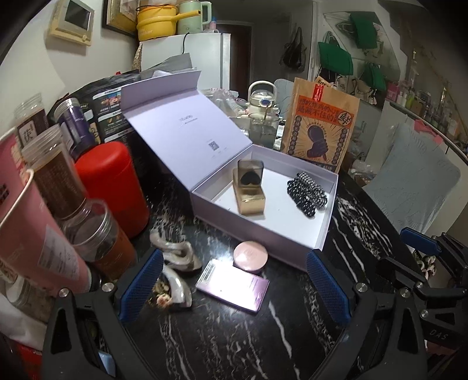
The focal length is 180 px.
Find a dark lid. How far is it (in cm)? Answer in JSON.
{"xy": [250, 173], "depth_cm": 30.4}
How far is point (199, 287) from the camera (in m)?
0.215
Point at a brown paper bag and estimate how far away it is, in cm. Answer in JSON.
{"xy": [320, 131], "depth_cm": 35.1}
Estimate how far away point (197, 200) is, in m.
0.296
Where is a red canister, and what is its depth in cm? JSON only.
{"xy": [113, 184], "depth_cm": 21.0}
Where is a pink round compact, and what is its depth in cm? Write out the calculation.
Pixel: (250, 257)
Opposite edges: (233, 251), (266, 262)
Size in the image = √((266 - 233)² + (262 - 251)²) = 35 px
True size ≈ 5.1 cm
Distance from the camera = focal length · true size / size in the image = 180 · 5.1 / 35 = 26.2 cm
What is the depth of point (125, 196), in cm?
23.6
